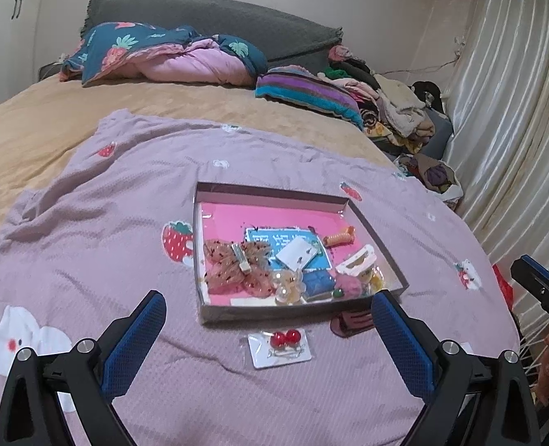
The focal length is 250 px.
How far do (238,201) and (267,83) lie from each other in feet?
3.145

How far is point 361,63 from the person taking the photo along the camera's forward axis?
172.3 centimetres

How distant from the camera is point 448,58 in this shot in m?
1.479

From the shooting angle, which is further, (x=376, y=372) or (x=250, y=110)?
(x=250, y=110)

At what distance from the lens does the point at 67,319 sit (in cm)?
19.2

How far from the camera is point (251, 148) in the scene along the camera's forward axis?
61.1 cm

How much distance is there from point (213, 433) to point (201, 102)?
0.983 metres

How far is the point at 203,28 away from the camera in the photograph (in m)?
1.461

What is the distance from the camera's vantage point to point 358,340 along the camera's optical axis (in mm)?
291

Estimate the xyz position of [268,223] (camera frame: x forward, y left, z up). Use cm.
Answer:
(41.8, 1.0, 0.0)

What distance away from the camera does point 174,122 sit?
578mm

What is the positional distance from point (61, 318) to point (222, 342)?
0.189 meters

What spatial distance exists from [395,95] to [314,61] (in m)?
0.716

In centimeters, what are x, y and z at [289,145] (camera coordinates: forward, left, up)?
(69.4, -4.3, 21.9)

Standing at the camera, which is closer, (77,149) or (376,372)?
(376,372)

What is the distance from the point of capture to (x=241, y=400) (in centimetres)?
20.0

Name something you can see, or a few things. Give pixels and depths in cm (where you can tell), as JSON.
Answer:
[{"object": "bow", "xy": [235, 271], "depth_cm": 29.5}, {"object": "box", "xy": [383, 247], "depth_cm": 40.9}, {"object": "blue card", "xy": [288, 244], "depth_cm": 37.3}, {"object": "white clip", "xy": [360, 261], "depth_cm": 35.4}, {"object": "coil tie", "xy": [340, 236]}, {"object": "purple blanket", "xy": [103, 226], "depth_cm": 30.3}]

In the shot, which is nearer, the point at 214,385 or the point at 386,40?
the point at 214,385
